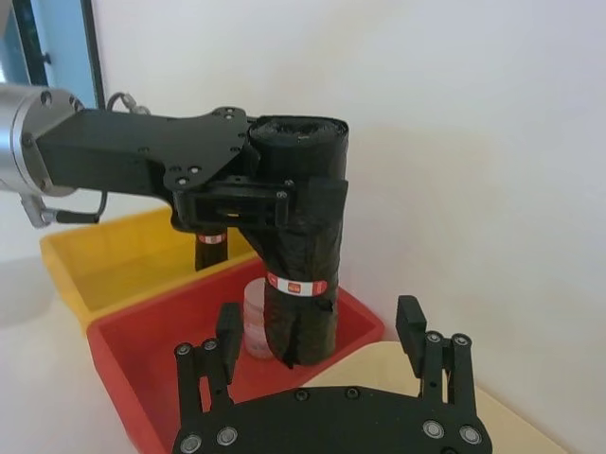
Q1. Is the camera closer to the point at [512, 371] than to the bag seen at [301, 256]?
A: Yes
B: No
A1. B

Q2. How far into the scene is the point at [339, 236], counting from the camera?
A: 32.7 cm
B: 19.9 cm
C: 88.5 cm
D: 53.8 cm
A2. B

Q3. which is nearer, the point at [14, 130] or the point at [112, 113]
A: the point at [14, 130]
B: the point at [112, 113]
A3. A

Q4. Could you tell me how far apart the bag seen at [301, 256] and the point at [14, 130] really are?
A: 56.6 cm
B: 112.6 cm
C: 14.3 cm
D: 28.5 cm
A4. C

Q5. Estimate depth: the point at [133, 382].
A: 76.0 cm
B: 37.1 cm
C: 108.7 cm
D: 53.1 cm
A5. B

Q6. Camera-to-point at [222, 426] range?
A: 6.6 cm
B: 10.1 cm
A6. B

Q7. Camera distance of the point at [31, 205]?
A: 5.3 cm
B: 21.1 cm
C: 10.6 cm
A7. B

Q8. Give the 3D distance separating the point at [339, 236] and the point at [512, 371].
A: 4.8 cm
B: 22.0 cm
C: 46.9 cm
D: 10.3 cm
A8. B

